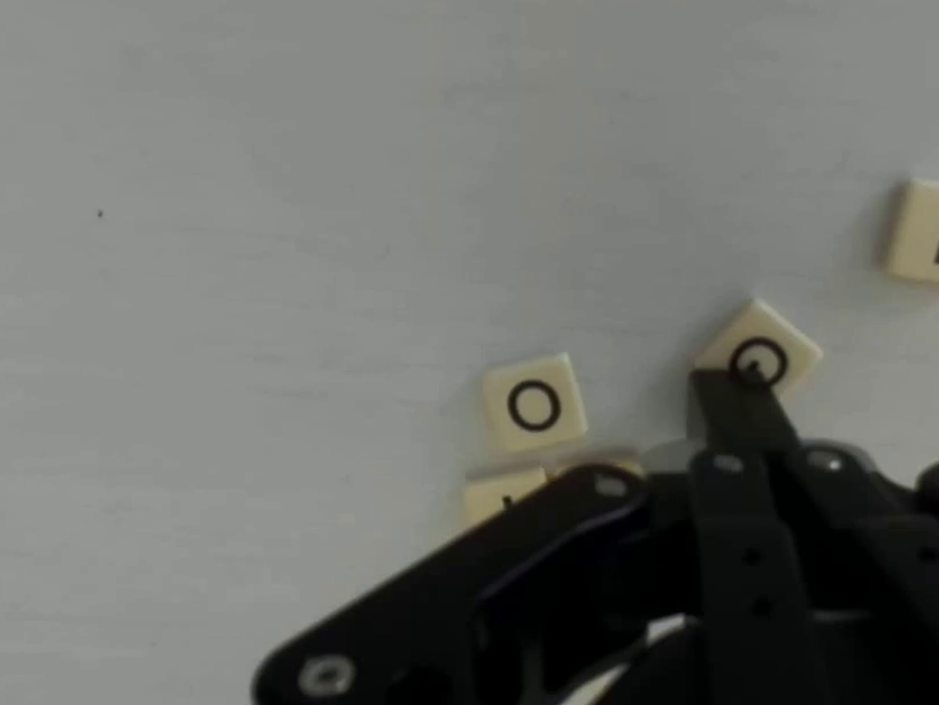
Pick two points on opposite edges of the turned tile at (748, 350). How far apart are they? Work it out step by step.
Physical size ~ 1.9 cm
Opposite edges: (722, 329), (792, 386)
Size in pixels = sqrt((792 - 722)**2 + (386 - 329)**2) = 90 px
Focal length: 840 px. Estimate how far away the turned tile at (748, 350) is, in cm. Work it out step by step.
Depth = focal length * physical size / size in pixels = 840 * 1.9 / 90 = 17.7 cm
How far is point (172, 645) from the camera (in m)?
0.199
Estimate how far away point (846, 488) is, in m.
0.121
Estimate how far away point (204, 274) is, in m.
0.166
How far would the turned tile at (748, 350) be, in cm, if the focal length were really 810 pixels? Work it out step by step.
Depth = focal length * physical size / size in pixels = 810 * 1.9 / 90 = 17.1 cm
